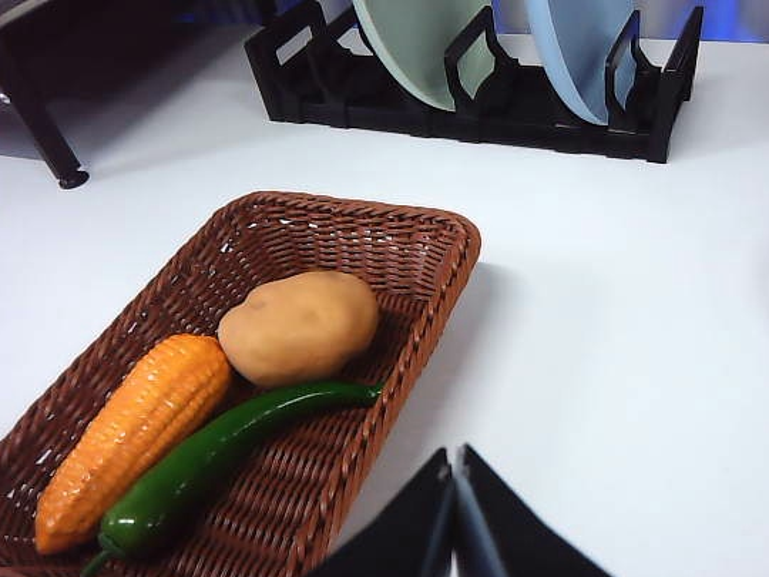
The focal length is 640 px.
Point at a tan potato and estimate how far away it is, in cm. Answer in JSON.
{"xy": [298, 328], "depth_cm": 35.5}
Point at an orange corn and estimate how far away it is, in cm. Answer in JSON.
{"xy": [131, 440], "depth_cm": 33.2}
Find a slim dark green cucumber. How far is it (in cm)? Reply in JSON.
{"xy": [222, 458], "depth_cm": 33.7}
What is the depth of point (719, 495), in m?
0.34
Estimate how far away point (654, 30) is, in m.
0.71
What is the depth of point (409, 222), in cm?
42.3
